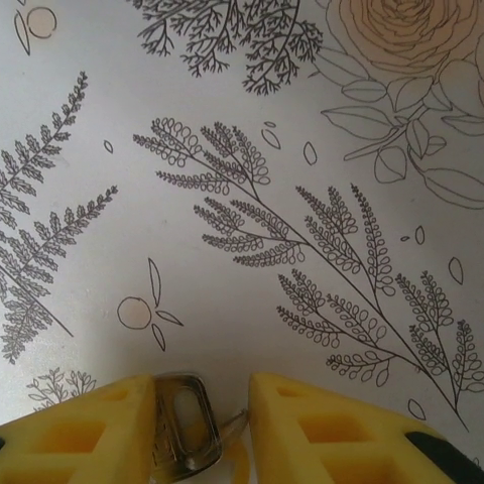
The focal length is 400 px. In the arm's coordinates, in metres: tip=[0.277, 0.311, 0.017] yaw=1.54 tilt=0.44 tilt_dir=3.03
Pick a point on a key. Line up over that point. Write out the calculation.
Key: at (179, 433)
Where the gripper would land: (201, 385)
Error right in the picture ≈ -0.006 m
Error up in the picture ≈ -0.011 m
Picture right, in the arm's axes = (cos(yaw), sin(yaw)) = (cos(1.54), sin(1.54)) = (0.031, 1.000)
Picture up, in the arm's axes = (-sin(yaw), cos(yaw)) = (-1.000, 0.031)
Move = error right * picture right + error up * picture up = -0.006 * (0.031, 1.000) + (-0.011) * (-1.000, 0.031) = (0.011, -0.006) m
Target = tip + move = (0.277, 0.311) + (0.011, -0.006) = (0.288, 0.305) m
Distance to move = sqrt(0.011^2 + (-0.006)^2) = 0.013 m
Already lined up (within 0.02 m)? 0.013 < 0.02, so yes
